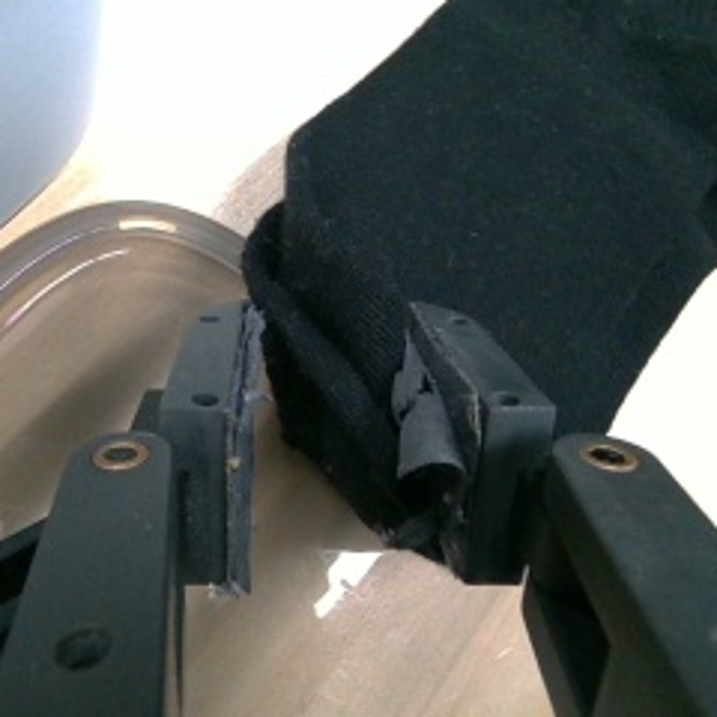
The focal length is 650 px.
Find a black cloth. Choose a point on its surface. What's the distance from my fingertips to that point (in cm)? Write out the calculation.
Where the fingertips would meet: at (338, 401), depth ≈ 11.4 cm
Black cloth: at (533, 180), depth ≈ 15.0 cm
Forward = object depth − fingertip depth = 15.0 − 11.4 = 3.6 cm
Right of the fingertips ≈ 4.8 cm
Down from the fingertips ≈ -4.9 cm
Total distance = √(forward² + right² + down²) = √(3.6² + 4.8² + (-4.9)²) = 7.7 cm
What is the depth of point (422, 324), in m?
0.099
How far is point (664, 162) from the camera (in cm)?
16.2
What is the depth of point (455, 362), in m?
0.087
